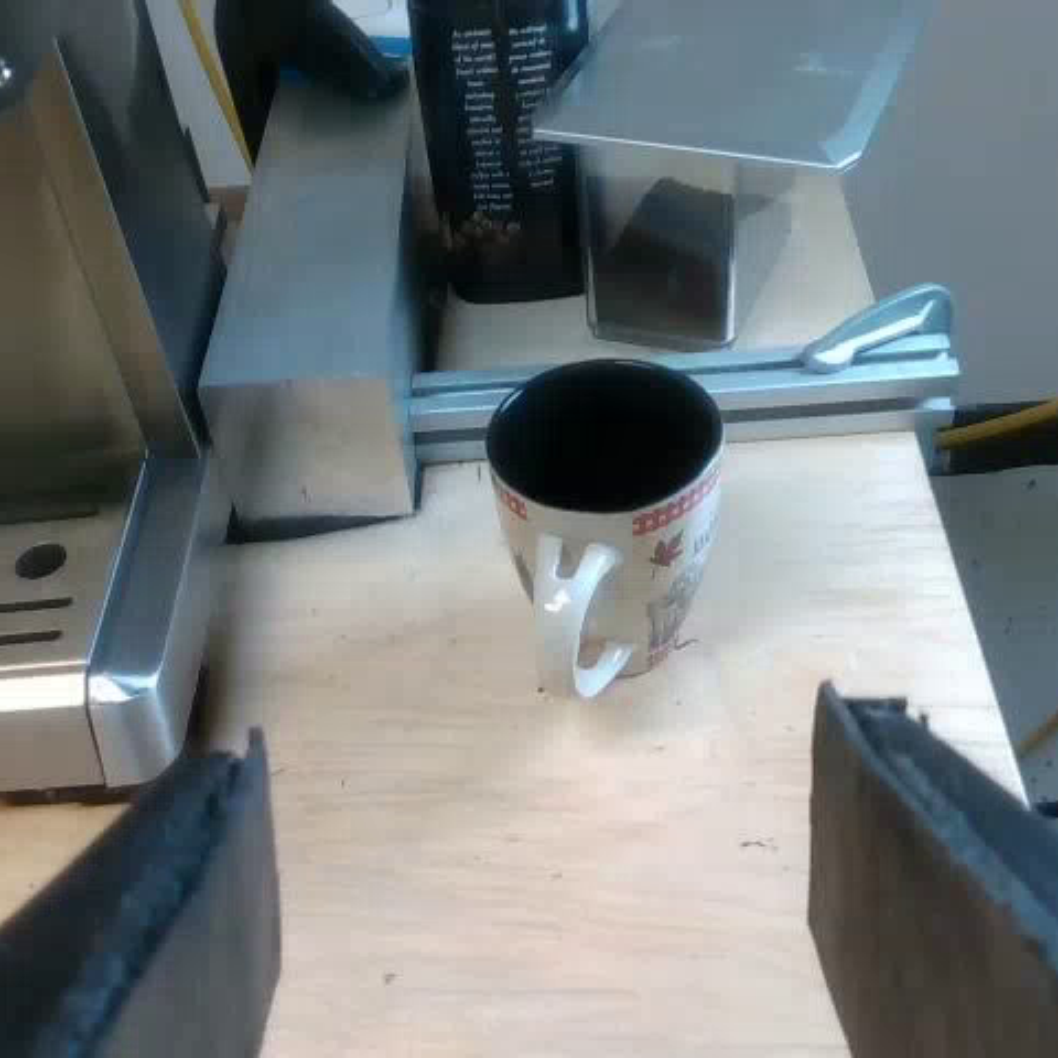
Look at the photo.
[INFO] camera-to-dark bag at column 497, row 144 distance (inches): 25.0
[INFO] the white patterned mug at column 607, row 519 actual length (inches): 4.6
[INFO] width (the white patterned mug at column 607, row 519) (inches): 2.9
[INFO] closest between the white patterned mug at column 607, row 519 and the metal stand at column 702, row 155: white patterned mug
